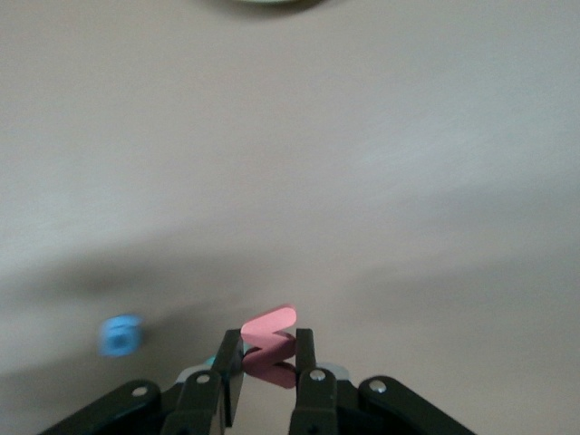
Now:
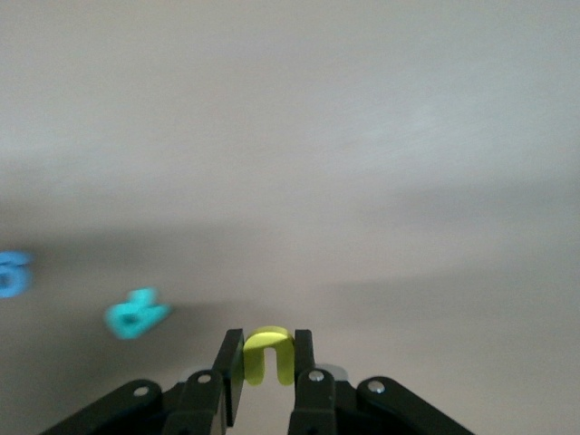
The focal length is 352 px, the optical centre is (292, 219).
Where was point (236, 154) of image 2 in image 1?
[308, 216]
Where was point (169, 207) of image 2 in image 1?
[252, 266]
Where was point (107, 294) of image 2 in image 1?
[203, 347]
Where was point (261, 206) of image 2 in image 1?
[332, 259]
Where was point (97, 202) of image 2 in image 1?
[191, 267]
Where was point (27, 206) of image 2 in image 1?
[133, 274]
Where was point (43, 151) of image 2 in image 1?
[145, 227]
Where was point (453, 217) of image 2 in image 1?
[506, 256]
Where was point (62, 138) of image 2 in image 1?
[159, 215]
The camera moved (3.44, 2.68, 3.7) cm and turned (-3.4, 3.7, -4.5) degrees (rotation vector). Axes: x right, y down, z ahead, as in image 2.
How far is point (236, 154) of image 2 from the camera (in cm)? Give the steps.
In image 1: (308, 216)
Lens distortion: small
Without the rotation = (308, 216) rotated by (3.4, -3.7, 4.5) degrees = (286, 195)
Disparity in x = 286 - 236 = 50 px
Pixels from centre = 286 - 292 = -6 px
Depth = (focal length * move right - pixels from centre * move ahead) / disparity = (352 * 3.44 - (-6) * 3.7) / 50 = (1210.88 - (-22.2)) / 50 = 1233.08 / 50 = 24.7 cm
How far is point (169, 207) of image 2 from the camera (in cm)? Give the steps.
In image 1: (252, 266)
Lens distortion: small
Without the rotation = (252, 266) rotated by (3.4, -3.7, 4.5) degrees = (226, 241)
Disparity in x = 226 - 169 = 57 px
Pixels from centre = 226 - 292 = -66 px
Depth = (focal length * move right - pixels from centre * move ahead) / disparity = (352 * 3.44 - (-66) * 3.7) / 57 = (1210.88 - (-244.2)) / 57 = 1455.08 / 57 = 25.5 cm
